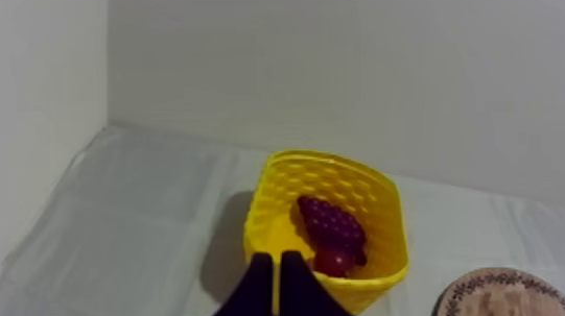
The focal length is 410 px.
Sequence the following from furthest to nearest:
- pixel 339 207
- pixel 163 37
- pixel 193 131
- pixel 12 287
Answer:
pixel 193 131
pixel 163 37
pixel 339 207
pixel 12 287

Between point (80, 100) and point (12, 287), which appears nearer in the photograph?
point (12, 287)

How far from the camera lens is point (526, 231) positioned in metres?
0.707

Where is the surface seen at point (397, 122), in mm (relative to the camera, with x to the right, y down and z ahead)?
(214, -67, 732)

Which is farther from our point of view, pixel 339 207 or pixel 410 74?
pixel 410 74

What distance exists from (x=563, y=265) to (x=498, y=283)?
215 mm

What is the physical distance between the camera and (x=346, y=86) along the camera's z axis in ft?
2.313

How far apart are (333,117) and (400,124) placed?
0.128 m

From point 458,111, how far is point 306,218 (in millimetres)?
369

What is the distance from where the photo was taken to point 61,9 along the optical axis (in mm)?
502

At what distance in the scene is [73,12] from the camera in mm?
538

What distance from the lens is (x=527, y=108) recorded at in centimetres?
69.1

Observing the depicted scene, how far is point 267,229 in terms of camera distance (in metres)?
0.581

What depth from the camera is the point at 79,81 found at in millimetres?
614

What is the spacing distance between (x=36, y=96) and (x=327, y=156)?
1.428 feet

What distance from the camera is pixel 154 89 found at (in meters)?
0.732

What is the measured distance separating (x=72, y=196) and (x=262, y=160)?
34.1 centimetres

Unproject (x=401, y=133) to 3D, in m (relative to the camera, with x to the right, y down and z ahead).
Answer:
(0.226, -0.046, 0.744)

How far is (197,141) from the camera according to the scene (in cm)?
76.5

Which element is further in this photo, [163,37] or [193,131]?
[193,131]

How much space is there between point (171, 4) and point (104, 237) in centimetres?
40.3

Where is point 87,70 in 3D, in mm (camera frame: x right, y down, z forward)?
(-340, -156, 637)

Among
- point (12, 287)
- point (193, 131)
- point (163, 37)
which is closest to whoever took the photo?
point (12, 287)
